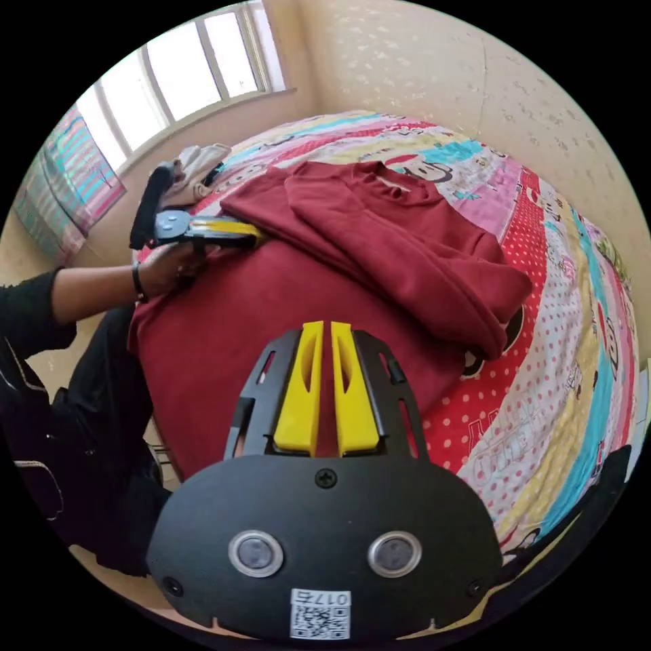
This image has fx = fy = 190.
Please tell me whether the spot at pixel column 437, row 338 or the spot at pixel column 330, row 298 is farther from the camera.
spot at pixel column 330, row 298

Measure the spot at pixel column 330, row 298 to the spot at pixel column 287, row 462, straight line. Measure in millimeters.
189

Which is nearer in depth, the spot at pixel column 201, row 458 or the spot at pixel column 303, row 171?
spot at pixel column 201, row 458

farther from camera: the spot at pixel column 462, row 336 than the spot at pixel column 287, row 462? Return a boolean.
True

Can you tell how far the spot at pixel column 252, row 338 is from the camera? Measure in millimeters.
205

How far do you reckon the spot at pixel column 252, row 338 is from the spot at pixel column 462, row 336? Measure in millimeters.
222

Find the real distance, not the image one, between the spot at pixel column 437, row 338 and the spot at pixel column 303, row 171. Measure in millimeters.
445

